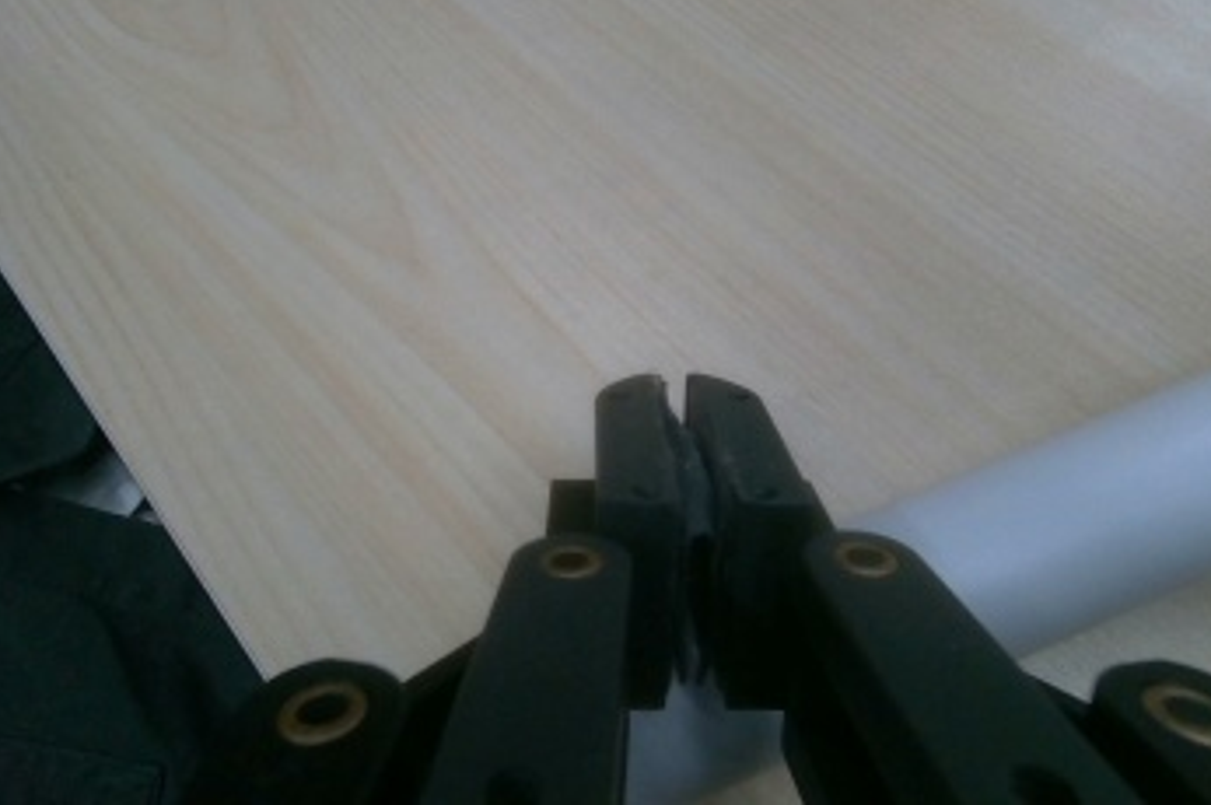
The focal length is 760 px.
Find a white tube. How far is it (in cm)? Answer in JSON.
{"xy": [1072, 530], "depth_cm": 10.8}
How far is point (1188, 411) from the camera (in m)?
0.115
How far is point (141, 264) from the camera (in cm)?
15.2
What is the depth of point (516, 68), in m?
0.164
